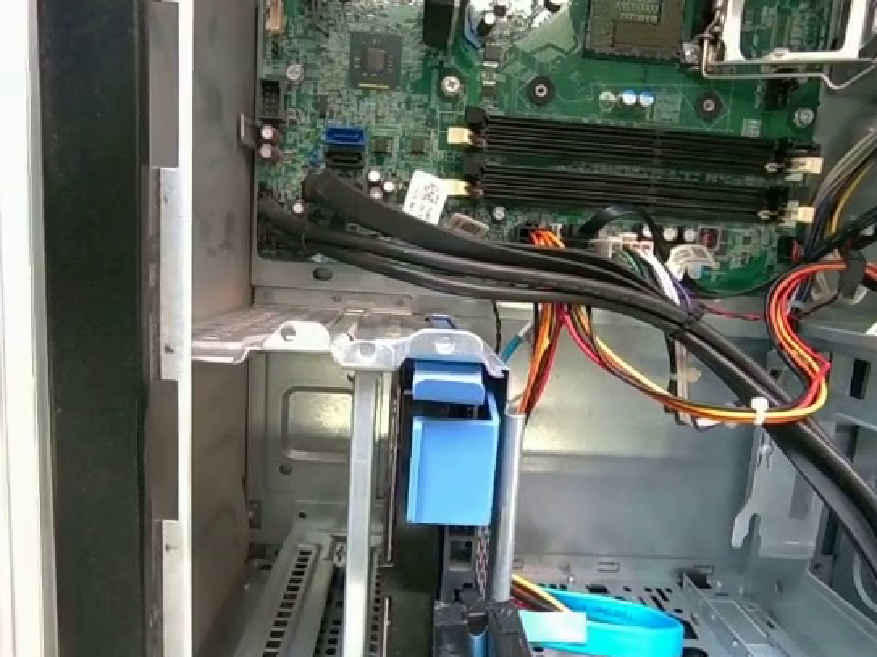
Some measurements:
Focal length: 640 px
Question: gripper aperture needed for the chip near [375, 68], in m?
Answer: Roughly 0.020 meters

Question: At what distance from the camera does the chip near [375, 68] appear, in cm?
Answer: Roughly 26.9 centimeters

